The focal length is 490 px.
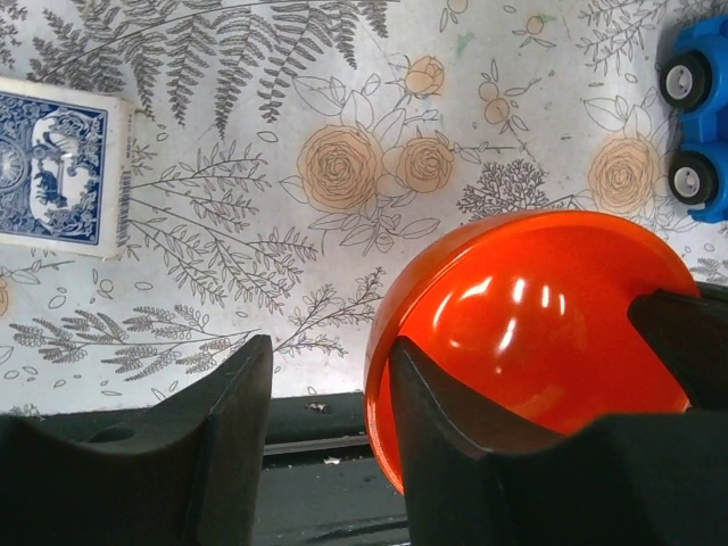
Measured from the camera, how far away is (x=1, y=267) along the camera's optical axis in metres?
0.209

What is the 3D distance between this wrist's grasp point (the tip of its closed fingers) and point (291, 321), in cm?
9.5

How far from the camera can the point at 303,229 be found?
231 mm

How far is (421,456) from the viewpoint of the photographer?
88 millimetres

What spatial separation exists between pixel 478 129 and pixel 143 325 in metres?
0.185

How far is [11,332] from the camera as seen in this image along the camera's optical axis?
0.215 meters

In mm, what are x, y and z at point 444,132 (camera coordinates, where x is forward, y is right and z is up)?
(234, 38, 67)

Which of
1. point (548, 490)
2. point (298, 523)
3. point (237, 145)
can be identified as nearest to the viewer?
point (548, 490)

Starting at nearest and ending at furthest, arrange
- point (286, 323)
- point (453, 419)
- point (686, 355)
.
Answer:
point (453, 419)
point (686, 355)
point (286, 323)

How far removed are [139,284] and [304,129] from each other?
0.105m

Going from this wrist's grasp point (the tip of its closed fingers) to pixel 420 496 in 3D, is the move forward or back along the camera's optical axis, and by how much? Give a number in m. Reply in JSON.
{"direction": "back", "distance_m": 0.060}

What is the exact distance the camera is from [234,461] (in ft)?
0.279

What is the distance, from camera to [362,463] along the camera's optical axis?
0.263m

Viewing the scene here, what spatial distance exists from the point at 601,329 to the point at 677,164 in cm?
12.9

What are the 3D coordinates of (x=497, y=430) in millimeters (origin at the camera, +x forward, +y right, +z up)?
(75, 20, -24)

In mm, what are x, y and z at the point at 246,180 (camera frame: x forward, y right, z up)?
(221, -54, 42)

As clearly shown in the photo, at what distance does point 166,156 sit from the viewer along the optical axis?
21.3 centimetres

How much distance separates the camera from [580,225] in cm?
13.9

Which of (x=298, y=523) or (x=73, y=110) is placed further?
(x=298, y=523)

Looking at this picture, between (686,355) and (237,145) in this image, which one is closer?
(686,355)

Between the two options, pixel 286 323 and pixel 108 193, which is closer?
pixel 108 193

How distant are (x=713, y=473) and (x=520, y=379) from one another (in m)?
0.159

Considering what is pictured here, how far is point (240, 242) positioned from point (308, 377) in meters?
0.076

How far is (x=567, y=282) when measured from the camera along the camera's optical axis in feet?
0.576

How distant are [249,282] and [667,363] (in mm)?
170

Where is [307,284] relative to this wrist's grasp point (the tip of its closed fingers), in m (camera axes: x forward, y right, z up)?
(0.088, -0.018, 0.015)

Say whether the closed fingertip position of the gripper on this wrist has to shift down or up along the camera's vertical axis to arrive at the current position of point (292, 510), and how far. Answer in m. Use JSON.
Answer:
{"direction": "down", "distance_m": 0.108}
